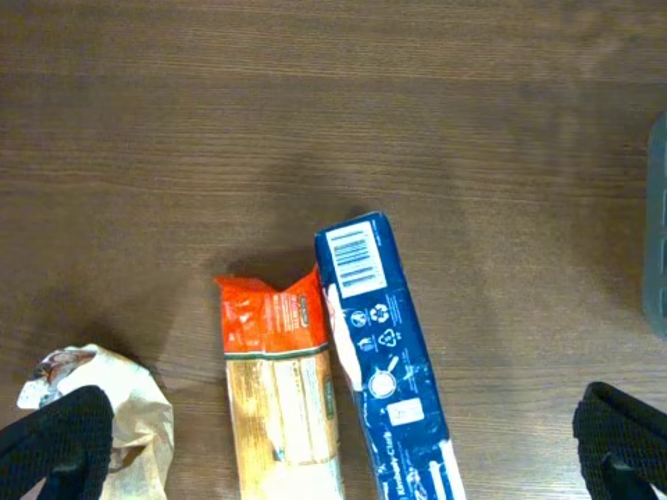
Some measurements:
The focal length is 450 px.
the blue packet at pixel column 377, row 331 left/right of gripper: right
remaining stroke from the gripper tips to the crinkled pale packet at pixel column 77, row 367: 18.4 centimetres
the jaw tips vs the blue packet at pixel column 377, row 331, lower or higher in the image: lower
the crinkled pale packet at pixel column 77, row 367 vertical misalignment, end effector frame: down by 14.7 centimetres
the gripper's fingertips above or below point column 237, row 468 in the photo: above
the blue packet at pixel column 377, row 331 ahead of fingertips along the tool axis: 17.3 centimetres
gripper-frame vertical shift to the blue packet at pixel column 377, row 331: down by 10.6 centimetres
